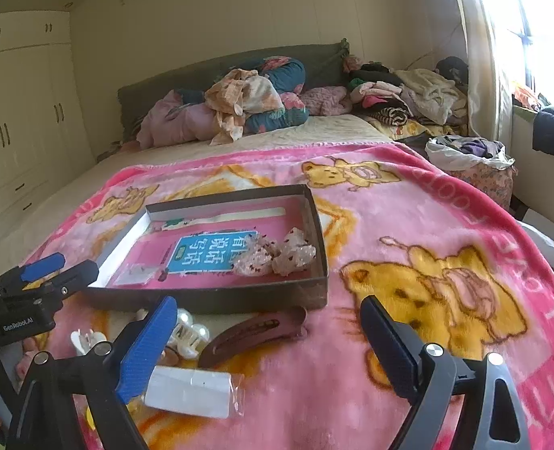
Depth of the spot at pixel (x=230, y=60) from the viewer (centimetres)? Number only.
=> 174.3
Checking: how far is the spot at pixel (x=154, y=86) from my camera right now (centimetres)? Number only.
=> 181.3
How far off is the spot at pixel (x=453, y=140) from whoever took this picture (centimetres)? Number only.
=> 118.3
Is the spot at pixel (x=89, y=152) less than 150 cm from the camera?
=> no
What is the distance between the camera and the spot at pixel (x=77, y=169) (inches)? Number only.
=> 81.9
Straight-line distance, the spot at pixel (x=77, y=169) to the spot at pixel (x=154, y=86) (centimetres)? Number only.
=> 134.1
